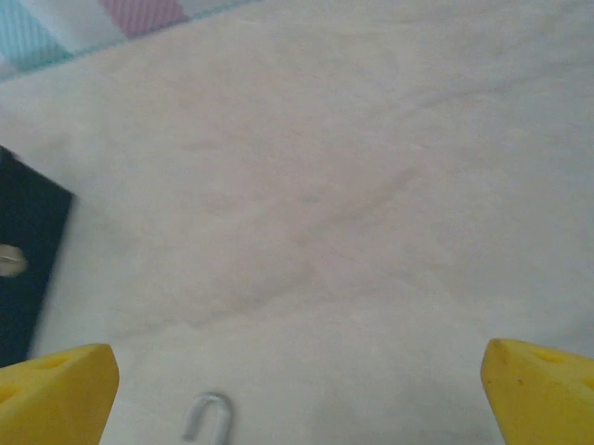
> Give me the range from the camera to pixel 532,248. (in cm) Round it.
About 20 cm.
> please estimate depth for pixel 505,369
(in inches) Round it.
Around 3 in.
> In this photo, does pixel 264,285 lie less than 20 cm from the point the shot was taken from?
No
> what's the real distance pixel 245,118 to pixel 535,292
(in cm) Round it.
It's about 24 cm.
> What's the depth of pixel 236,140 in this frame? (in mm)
Approximately 306 mm.
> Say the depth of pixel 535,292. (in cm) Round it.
Depth: 19 cm.
